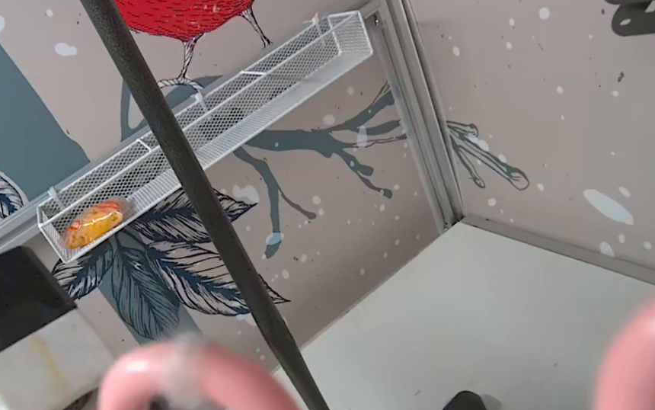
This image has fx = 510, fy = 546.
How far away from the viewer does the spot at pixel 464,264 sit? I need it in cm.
~79.0 centimeters.
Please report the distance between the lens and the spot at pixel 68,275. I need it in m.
~0.646 meters.
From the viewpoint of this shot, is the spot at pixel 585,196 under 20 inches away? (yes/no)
No.
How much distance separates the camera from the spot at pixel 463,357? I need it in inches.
~25.3 inches.
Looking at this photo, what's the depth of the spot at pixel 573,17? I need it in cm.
~62.0 centimeters.
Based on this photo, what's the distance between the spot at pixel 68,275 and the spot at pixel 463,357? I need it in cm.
~52.0 centimeters.
